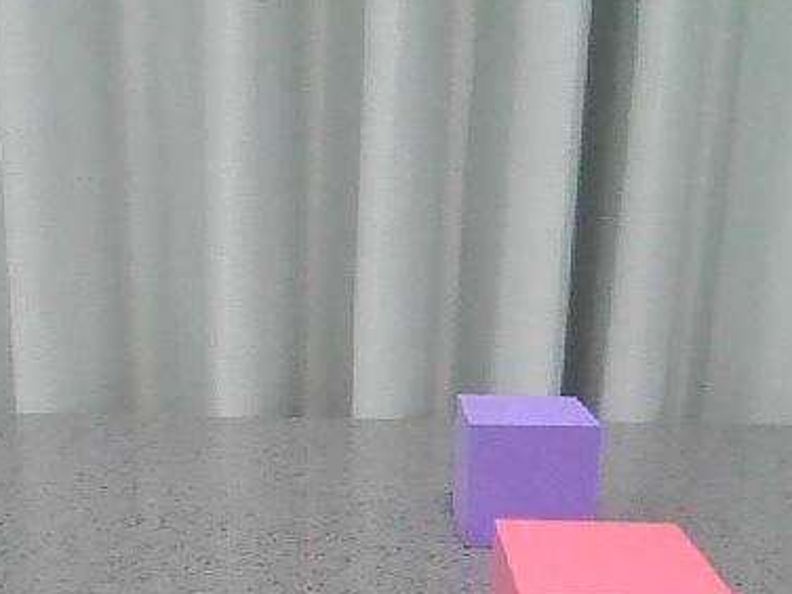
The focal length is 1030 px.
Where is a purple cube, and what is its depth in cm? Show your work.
Location: (525, 449)
Endpoints: (456, 469), (599, 472)
Apparent size = sqrt((599 - 456)^2 + (472 - 469)^2) = 143 px
Physical size ≈ 6.5 cm
Distance from the camera = focal length * physical size / apparent size = 1030 * 6.5 / 143 = 46.8 cm
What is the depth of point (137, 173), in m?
0.691
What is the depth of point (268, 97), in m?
0.665
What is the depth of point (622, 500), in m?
0.553
